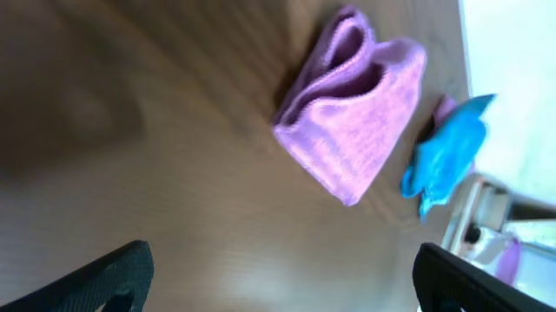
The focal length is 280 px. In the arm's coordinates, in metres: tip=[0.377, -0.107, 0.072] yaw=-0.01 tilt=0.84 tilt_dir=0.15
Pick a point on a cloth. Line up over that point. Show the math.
Cloth: pixel (342, 117)
Going straight down, the gripper lands at: (159, 183)
Offset right in the picture ≈ 0.114 m
Offset up in the picture ≈ 0.025 m
Picture right, in the arm's axes = (cos(yaw), sin(yaw)) = (cos(-0.01), sin(-0.01)) = (1.000, -0.010)
Picture up, in the arm's axes = (-sin(yaw), cos(yaw)) = (0.010, 1.000)
Move = offset right × picture right + offset up × picture up = 0.114 × (1.000, -0.010) + 0.025 × (0.010, 1.000) = (0.114, 0.024) m
New position = tip + move = (0.377, -0.107) + (0.114, 0.024) = (0.491, -0.083) m
Length of the move = √(0.114² + 0.024²) = 0.116 m
Lined up to begin with (within 0.02 m)? 0.116 ≥ 0.02, so no
